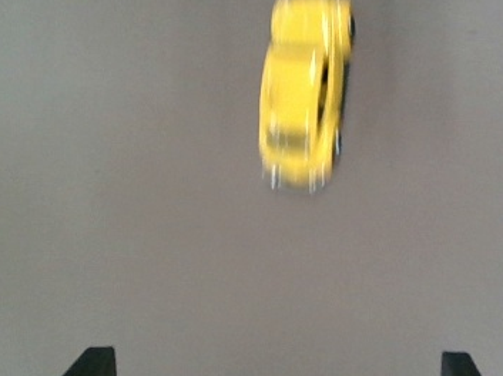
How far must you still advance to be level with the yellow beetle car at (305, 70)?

0.140 meters.

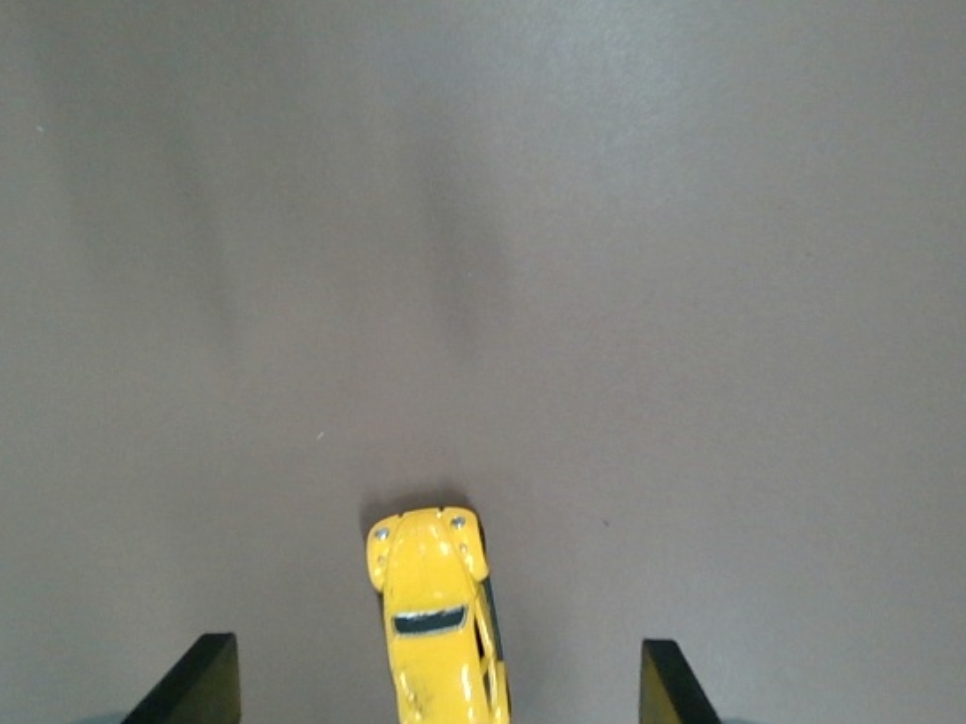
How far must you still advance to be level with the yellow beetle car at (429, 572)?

0.099 meters.

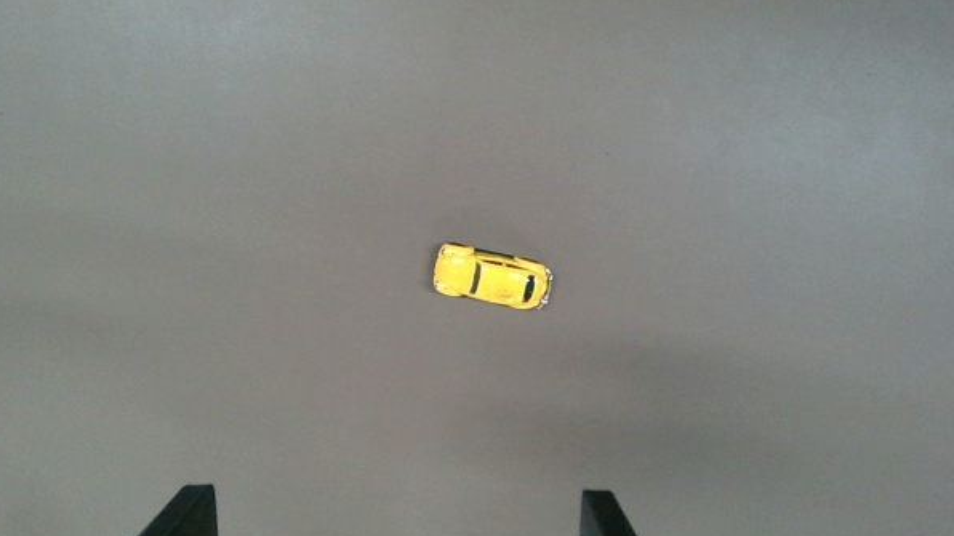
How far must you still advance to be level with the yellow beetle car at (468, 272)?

0.401 meters.

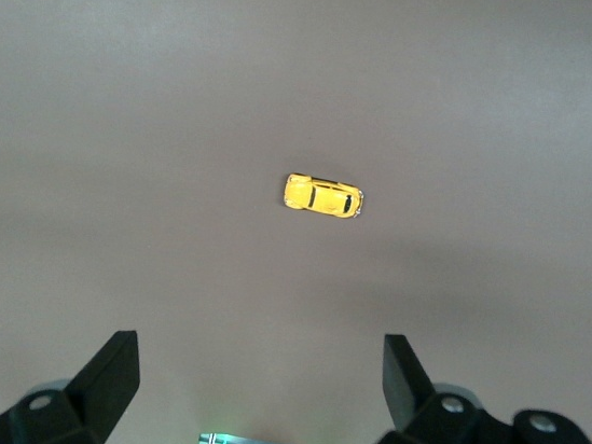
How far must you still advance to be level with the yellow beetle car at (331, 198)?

0.404 meters.

